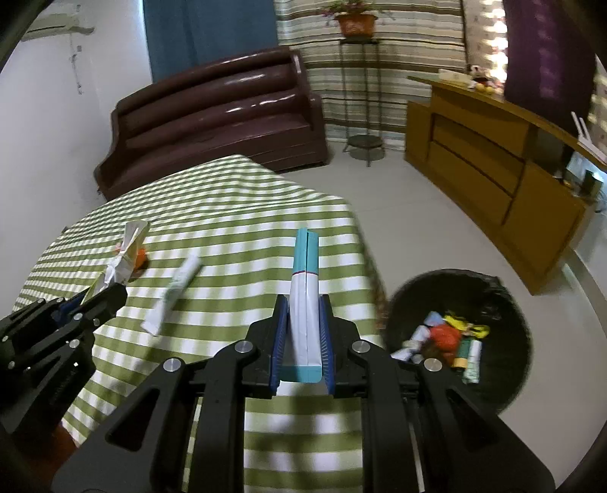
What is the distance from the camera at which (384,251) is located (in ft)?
3.300

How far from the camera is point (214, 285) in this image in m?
0.216

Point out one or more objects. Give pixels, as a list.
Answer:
- black bin (505,303)

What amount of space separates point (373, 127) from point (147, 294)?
6.346 feet

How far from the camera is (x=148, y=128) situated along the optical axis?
62.31 inches

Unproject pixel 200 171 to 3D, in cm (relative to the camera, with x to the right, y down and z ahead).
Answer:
(-23.4, -16.7, 47.7)

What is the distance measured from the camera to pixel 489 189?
849 mm

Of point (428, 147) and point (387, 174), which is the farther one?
point (387, 174)

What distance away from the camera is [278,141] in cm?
147.6

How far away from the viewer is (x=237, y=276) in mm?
219

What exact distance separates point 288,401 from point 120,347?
180 millimetres

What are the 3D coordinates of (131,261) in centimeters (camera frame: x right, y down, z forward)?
(-13.1, 1.3, 14.3)

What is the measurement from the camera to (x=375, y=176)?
58.39 inches

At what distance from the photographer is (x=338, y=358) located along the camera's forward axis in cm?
7.4

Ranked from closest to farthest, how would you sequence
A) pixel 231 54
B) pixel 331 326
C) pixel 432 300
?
pixel 331 326
pixel 432 300
pixel 231 54

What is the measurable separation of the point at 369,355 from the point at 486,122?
3.822ft

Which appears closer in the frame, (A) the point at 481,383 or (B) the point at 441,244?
(A) the point at 481,383

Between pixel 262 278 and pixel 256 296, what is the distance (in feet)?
0.066
